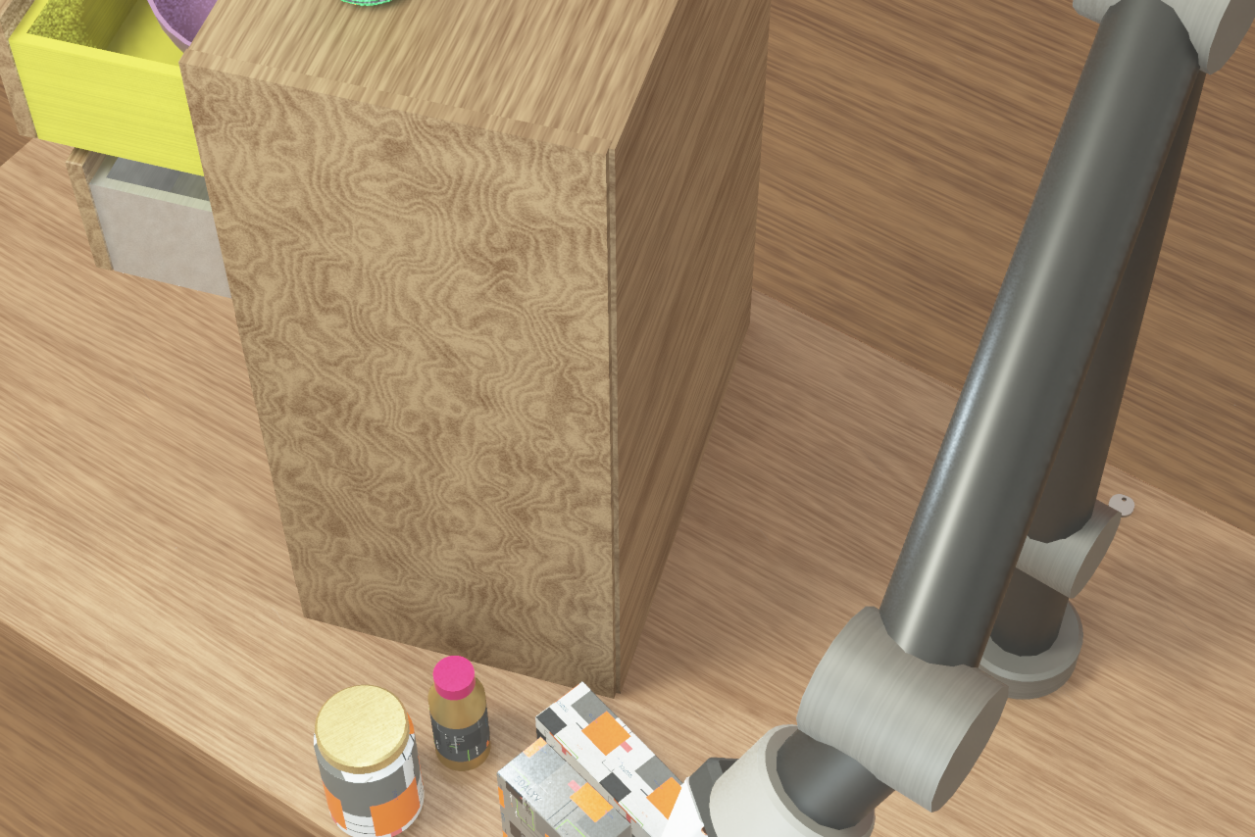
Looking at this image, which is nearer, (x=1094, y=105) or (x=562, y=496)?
(x=1094, y=105)

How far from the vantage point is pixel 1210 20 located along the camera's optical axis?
1100 mm

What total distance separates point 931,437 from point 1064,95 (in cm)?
158.4

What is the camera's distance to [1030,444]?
1081 millimetres

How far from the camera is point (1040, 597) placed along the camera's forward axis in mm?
1612

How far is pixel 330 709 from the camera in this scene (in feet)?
5.12

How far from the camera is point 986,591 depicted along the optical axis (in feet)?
3.52

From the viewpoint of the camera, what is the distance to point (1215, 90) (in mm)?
3302

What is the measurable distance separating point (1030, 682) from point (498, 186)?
65.0cm

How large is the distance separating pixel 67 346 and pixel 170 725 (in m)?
0.40

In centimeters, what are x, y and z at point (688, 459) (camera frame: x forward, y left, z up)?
(176.2, -4.9, -3.3)

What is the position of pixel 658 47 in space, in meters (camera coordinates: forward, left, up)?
(1.271, -0.018, 0.216)

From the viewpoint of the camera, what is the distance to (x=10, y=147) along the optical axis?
3236mm

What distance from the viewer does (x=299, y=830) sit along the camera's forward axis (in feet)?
8.41

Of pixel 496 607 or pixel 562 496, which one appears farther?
pixel 496 607

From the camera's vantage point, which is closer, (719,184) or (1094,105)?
(1094,105)

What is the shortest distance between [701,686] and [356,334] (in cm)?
45.1
